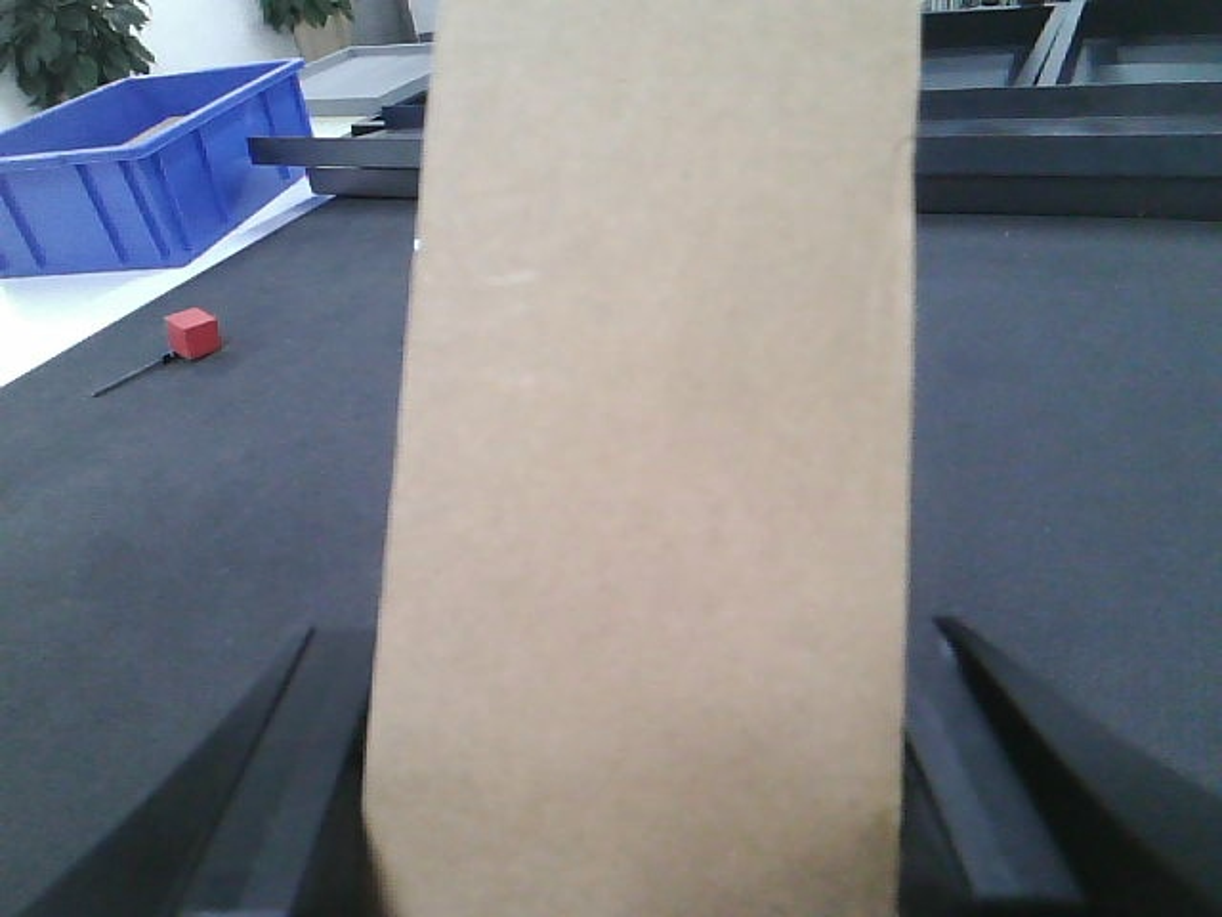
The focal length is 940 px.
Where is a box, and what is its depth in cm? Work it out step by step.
Pixel: (650, 459)
Endpoints: (398, 452), (910, 464)
Size in the image = √((910 - 398)² + (464 - 452)²) = 512 px
True size ≈ 4.7 cm
Distance = focal length · true size / size in the image = 940 · 4.7 / 512 = 8.6 cm
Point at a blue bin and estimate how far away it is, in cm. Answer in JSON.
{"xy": [144, 163], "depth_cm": 117.9}
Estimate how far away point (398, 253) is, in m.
1.082
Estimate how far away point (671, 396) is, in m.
0.087
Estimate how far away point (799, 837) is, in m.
0.085
